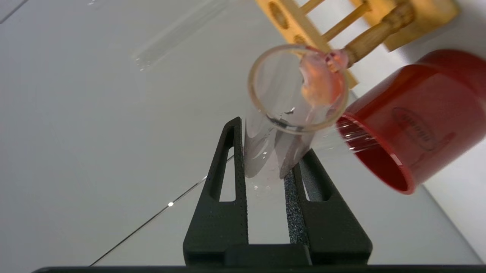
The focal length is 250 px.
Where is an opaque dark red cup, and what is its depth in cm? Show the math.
Position in the image: (420, 112)
Opposite edges: (393, 73), (457, 156)
Size in pixels = √((457 − 393)² + (156 − 73)²) = 105 px
True size ≈ 7.4 cm
Distance from the camera = focal length × true size ÷ size in pixels = 250 × 7.4 ÷ 105 = 17.6 cm
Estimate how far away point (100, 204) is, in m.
0.42
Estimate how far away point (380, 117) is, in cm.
16.7
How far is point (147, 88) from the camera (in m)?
0.39
